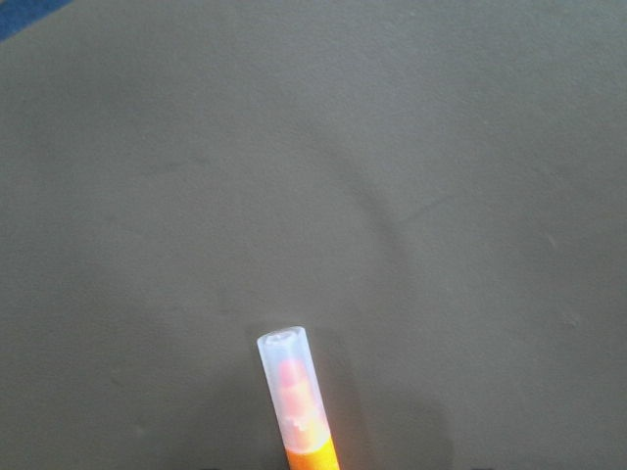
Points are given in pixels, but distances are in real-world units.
Question: Please give distance of the point at [156, 163] from the point at [480, 142].
Answer: ~10.5 cm

Question: Estimate depth: the point at [56, 44].
Answer: ~14.4 cm

Question: Checking: how far is the point at [183, 320] from my camera right now?
Answer: ~15.1 cm

Question: Straight-line distance, the point at [183, 320] to the point at [487, 266]?
Answer: ~10.2 cm

Question: How far off is the point at [409, 403] from whoever took this picture?
Answer: ~15.3 cm

Question: How long would a straight line from the point at [409, 403] to the point at [56, 44] be?
Answer: ~16.4 cm

